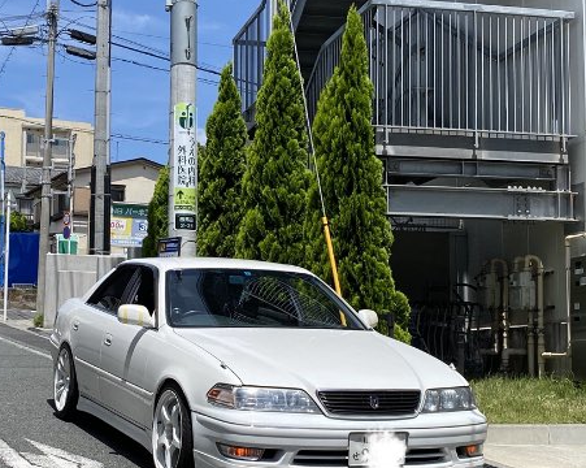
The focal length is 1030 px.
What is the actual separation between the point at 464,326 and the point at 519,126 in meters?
3.26

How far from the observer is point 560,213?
12.6 meters

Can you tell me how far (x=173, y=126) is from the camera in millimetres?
12211

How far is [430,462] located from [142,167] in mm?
54418

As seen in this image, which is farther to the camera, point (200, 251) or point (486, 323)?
point (200, 251)

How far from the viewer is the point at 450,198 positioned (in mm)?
12315

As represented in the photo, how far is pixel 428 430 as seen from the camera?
6099 millimetres

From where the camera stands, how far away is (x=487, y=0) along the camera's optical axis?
14.8 m

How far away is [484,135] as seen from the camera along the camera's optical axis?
12.4 meters

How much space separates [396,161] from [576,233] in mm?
2340

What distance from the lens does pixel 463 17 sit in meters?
12.6

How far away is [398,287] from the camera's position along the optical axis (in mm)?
16323

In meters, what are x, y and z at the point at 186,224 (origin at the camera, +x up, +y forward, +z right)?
(0.12, 12.20, -1.28)

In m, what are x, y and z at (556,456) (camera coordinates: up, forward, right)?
(-1.84, 8.61, 2.17)

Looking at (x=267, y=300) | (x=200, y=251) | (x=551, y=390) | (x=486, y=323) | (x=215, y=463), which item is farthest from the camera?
(x=200, y=251)

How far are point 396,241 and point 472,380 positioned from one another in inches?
150

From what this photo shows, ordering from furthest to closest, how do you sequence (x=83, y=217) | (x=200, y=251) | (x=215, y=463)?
(x=83, y=217) > (x=200, y=251) > (x=215, y=463)

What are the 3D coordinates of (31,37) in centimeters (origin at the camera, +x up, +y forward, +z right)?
(605, 3126, -804)

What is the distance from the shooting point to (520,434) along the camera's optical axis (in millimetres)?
9279

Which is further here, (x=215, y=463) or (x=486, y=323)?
(x=486, y=323)

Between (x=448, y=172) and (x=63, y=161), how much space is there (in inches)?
2569

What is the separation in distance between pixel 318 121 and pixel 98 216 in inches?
462

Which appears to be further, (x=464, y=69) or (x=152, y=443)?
(x=464, y=69)
